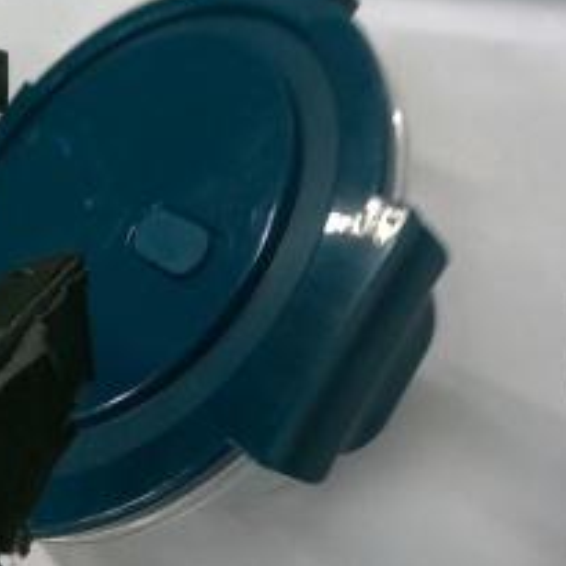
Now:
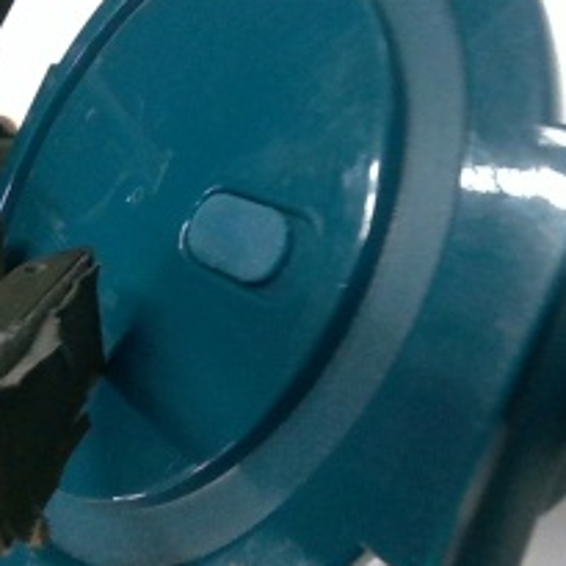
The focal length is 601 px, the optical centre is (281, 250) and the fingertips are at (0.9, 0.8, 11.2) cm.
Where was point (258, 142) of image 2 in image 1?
[196, 177]
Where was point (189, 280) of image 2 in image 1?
[130, 269]
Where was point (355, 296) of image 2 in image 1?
[248, 290]
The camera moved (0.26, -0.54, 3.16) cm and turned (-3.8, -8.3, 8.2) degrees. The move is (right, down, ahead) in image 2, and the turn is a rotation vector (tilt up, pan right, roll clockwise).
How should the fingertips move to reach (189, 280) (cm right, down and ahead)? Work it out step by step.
Match in image 1: (130, 269)
Lens distortion: small
Without the rotation = (130, 269) rotated by (3.8, 8.3, -8.2) degrees = (221, 244)
Disparity in y = 244 - 280 = -36 px
Pixels from centre = 244 - 250 = -6 px
Depth = (focal length * move down - pixels from centre * move ahead) / disparity = (601 * (-0.54) - (-6) * 3.16) / (-36) = (-324.54 - (-18.96)) / (-36) = -305.58 / (-36) = 8.5 cm
Right of the camera = (x - centre x) * depth / focal length = (189 - 281) * 8.5 / 601 = -1.3 cm
Down from the camera = (y - centre y) * depth / focal length = (280 - 250) * 8.5 / 601 = 0.4 cm
Offset = (right, down, depth) - fingertips = (-1.3, 0.4, 8.5) - (0.9, 0.8, 11.2) = (-2.2, -0.4, -2.7) cm
Between the fingers? maybe
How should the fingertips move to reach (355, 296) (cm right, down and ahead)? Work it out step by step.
Match in image 1: (248, 290)
Lens distortion: small
Without the rotation = (248, 290) rotated by (3.8, 8.3, -8.2) degrees = (338, 248)
Disparity in y = 248 - 296 = -48 px
Pixels from centre = 248 - 250 = -2 px
Depth = (focal length * move down - pixels from centre * move ahead) / disparity = (601 * (-0.54) - (-2) * 3.16) / (-48) = (-324.54 - (-6.32)) / (-48) = -318.22 / (-48) = 6.6 cm
Right of the camera = (x - centre x) * depth / focal length = (355 - 281) * 6.6 / 601 = 0.8 cm
Down from the camera = (y - centre y) * depth / focal length = (296 - 250) * 6.6 / 601 = 0.5 cm
Offset = (right, down, depth) - fingertips = (0.8, 0.5, 6.6) - (0.9, 0.8, 11.2) = (-0.1, -0.3, -4.6) cm
Between the fingers? maybe
